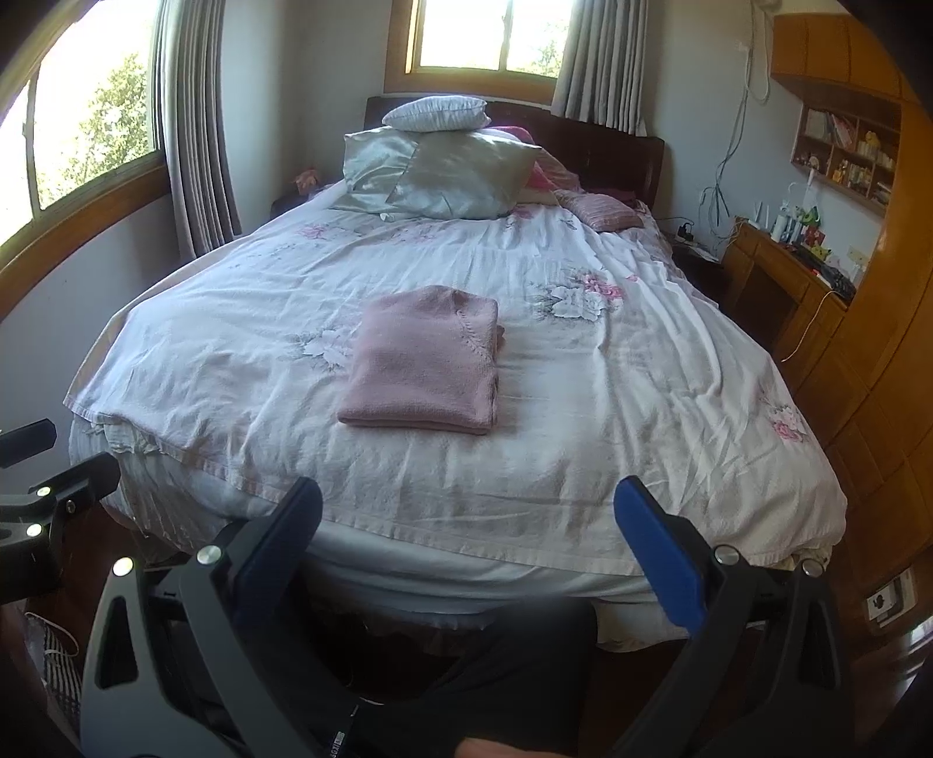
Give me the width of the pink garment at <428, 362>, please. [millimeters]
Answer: 210 mm
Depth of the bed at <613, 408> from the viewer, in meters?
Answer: 0.524 m
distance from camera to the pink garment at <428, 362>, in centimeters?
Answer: 51.2 cm
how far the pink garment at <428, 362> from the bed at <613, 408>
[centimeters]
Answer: 29.0 cm
